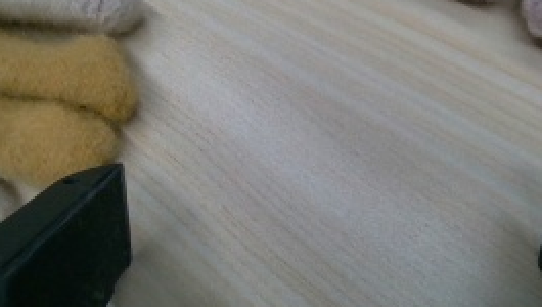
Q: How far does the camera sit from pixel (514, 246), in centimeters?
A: 9.8 cm
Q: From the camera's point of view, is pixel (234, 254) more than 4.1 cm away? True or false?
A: True
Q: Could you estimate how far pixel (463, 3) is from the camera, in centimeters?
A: 13.1 cm
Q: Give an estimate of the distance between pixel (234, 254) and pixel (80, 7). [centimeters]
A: 7.4 cm
